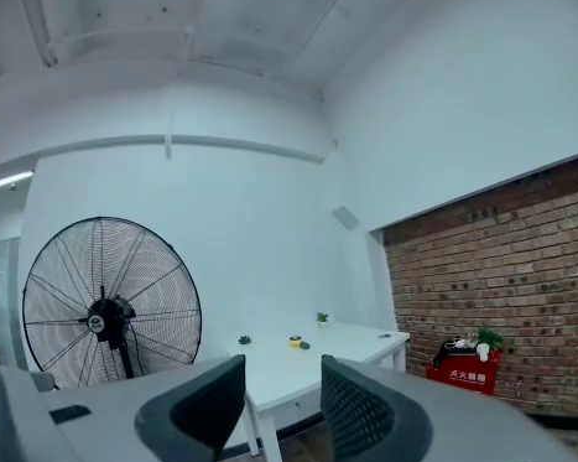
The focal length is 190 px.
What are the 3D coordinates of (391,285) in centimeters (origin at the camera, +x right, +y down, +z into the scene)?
(82.9, 41.3, 134.6)

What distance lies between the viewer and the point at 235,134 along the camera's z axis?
49.49 inches

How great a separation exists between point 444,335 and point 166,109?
242.7 cm

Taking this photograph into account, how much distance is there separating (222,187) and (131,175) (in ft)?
1.848

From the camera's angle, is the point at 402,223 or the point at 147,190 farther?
the point at 402,223

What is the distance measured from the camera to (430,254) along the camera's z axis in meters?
1.099

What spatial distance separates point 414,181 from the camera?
1.095 metres

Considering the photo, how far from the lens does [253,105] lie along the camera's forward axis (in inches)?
55.74

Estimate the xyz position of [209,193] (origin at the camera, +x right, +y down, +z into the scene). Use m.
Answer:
(-0.484, -0.239, 1.113)

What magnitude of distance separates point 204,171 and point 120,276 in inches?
31.99

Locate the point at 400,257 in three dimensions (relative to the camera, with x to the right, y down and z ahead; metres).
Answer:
(0.852, 0.175, 1.302)

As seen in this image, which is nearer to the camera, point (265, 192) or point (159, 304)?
point (159, 304)

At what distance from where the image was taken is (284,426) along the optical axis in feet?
2.749

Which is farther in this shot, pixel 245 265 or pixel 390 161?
pixel 390 161

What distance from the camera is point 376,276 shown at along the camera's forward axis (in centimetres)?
132.3

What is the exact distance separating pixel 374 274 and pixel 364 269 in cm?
8.5

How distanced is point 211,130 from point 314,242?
1063 millimetres

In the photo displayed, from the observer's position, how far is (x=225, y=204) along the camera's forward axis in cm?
113.7

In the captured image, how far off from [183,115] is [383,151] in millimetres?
1419

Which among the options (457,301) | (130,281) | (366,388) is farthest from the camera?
(457,301)

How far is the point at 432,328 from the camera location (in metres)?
0.992

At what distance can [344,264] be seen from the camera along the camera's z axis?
1.414 metres

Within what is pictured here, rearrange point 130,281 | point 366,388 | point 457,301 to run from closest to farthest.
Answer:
point 366,388, point 130,281, point 457,301
